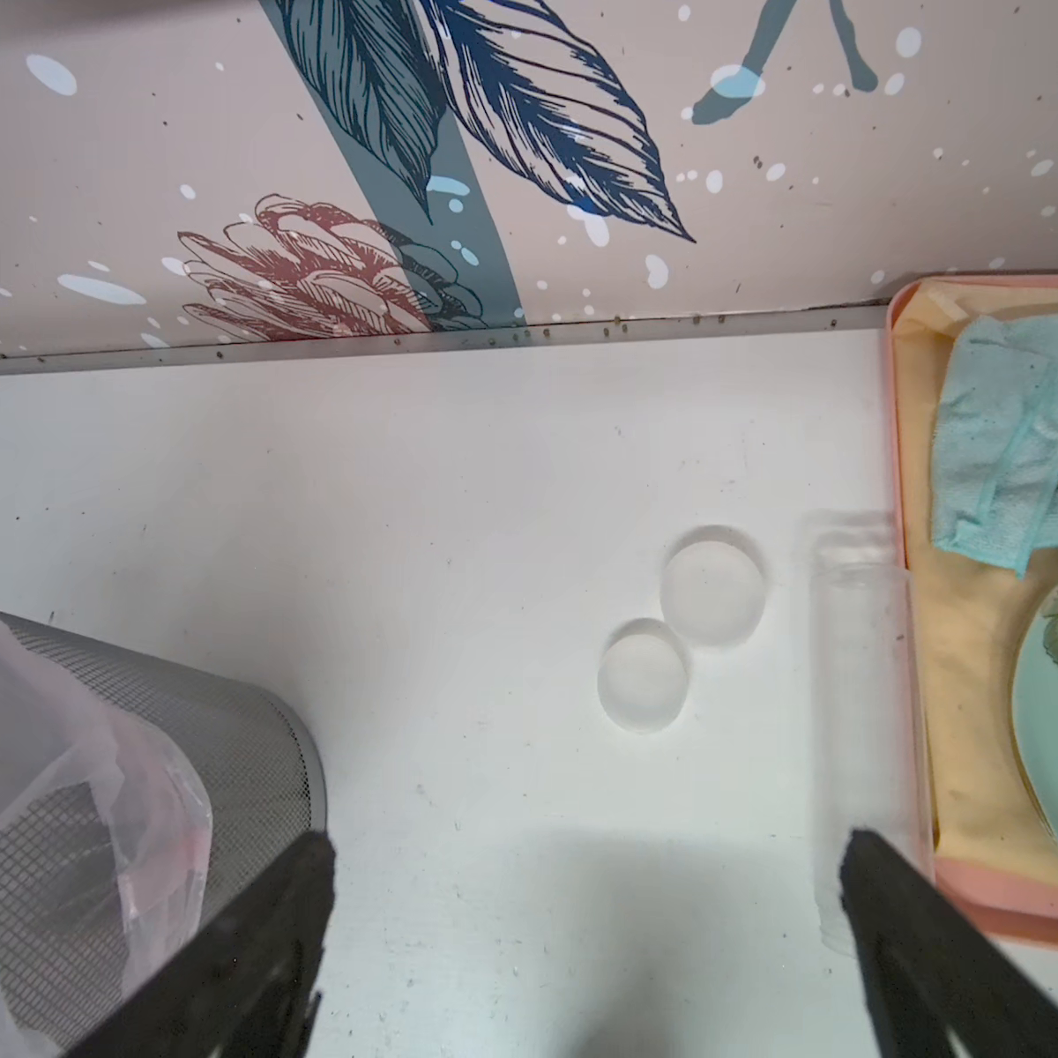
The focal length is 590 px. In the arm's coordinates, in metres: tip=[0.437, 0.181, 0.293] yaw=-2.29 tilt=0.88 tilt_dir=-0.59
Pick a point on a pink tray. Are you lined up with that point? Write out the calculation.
Pink tray: at (901, 385)
Where the gripper would land, going straight down: (657, 814)
Gap right in the picture ≈ 0.176 m
Gap up in the picture ≈ 0.251 m
Picture right, in the arm's axes = (cos(yaw), sin(yaw)) = (cos(-2.29), sin(-2.29)) = (-0.659, -0.752)
Picture up, in the arm's axes = (-sin(yaw), cos(yaw)) = (0.752, -0.659)
Move = gap right × picture right + gap up × picture up = 0.176 × (-0.659, -0.752) + 0.251 × (0.752, -0.659) = (0.073, -0.298) m
Goal = tip + move = (0.437, 0.181) + (0.073, -0.298) = (0.510, -0.117) m
Distance to move = √(0.073² + (-0.298)²) = 0.307 m
Lined up (within 0.02 m)? 0.307 ≥ 0.02, so no
